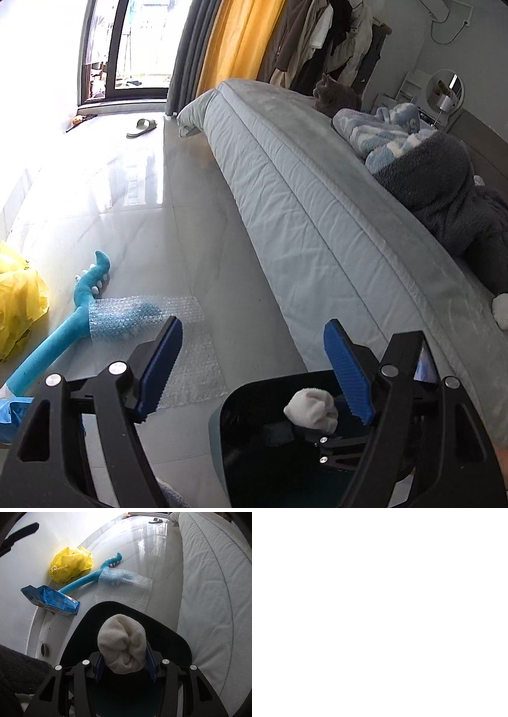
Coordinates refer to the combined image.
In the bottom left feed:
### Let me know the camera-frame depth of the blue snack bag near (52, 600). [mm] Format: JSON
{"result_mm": 333}

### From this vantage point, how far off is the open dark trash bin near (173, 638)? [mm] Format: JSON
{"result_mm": 140}

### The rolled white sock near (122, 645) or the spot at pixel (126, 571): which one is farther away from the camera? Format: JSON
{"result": "spot at pixel (126, 571)"}

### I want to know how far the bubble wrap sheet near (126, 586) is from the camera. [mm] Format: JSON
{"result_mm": 490}

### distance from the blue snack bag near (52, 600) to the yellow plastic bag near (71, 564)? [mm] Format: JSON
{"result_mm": 320}

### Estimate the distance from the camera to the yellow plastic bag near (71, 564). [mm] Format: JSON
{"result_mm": 490}

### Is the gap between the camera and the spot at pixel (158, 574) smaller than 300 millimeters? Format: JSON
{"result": false}

